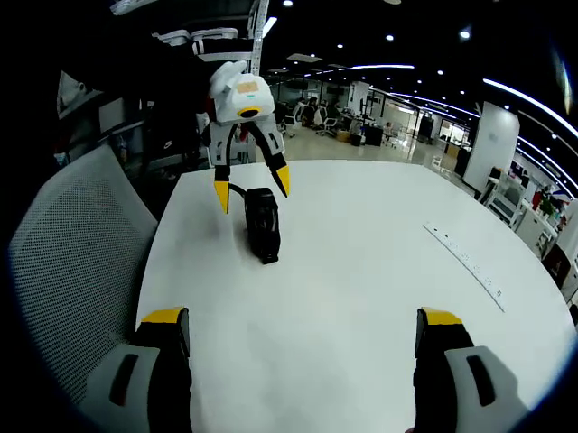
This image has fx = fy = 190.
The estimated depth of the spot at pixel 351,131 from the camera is 4.4 m.
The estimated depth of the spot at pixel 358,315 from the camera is 0.2 m.
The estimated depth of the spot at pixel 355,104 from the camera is 5.2 m.
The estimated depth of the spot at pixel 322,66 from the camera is 4.6 m.
